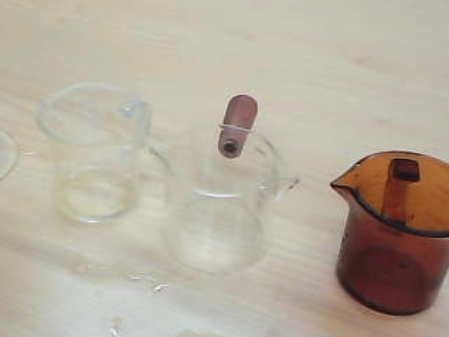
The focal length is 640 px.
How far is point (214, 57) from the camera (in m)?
0.522
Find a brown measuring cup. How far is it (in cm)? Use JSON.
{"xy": [408, 231], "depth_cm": 28.0}
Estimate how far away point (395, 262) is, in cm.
29.6
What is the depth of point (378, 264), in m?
0.301
